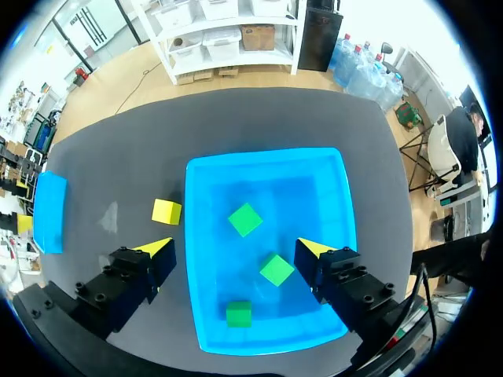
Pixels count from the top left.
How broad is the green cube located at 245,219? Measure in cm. roughly 2.8 cm
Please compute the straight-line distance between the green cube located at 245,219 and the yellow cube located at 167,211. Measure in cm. roughly 10.4 cm
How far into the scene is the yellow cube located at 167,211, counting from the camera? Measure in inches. roughly 7.9 in
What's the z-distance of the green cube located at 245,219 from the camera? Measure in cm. roughly 18.3 cm
